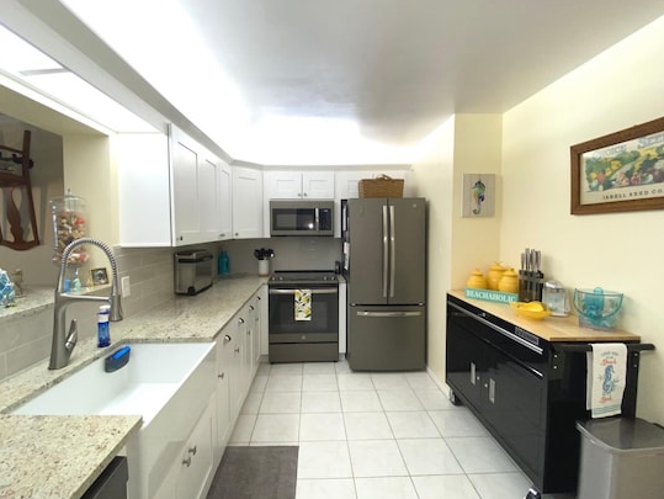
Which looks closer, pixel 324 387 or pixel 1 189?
pixel 1 189

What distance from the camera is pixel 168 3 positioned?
1265mm

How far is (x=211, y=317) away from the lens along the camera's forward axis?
2053 millimetres

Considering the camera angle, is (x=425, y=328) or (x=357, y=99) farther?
(x=425, y=328)

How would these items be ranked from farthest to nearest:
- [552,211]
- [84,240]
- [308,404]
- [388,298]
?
[388,298] → [308,404] → [552,211] → [84,240]

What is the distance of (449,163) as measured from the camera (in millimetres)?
2779

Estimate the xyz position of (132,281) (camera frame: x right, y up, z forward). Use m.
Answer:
(-1.35, -0.21, 2.07)

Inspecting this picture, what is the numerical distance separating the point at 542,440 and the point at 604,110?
1777 millimetres

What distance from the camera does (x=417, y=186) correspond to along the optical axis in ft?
12.1

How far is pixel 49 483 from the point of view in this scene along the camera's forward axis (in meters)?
0.72

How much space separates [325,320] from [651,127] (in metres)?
2.83

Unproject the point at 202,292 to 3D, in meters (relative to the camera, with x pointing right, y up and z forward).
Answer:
(-1.21, -0.40, 2.89)

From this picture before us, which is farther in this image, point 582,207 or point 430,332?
point 430,332

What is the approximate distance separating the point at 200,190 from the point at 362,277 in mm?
1737

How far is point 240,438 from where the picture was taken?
2.27m

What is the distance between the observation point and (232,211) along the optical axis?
10.9 ft

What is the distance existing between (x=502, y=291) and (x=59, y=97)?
288 cm

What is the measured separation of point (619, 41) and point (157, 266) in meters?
3.19

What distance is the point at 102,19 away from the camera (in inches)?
56.3

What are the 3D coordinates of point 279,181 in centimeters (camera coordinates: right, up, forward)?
(-64, 81, 372)

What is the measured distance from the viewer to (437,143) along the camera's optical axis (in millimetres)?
3041

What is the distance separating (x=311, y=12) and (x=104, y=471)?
5.86 ft

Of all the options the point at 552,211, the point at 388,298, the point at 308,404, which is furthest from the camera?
the point at 388,298
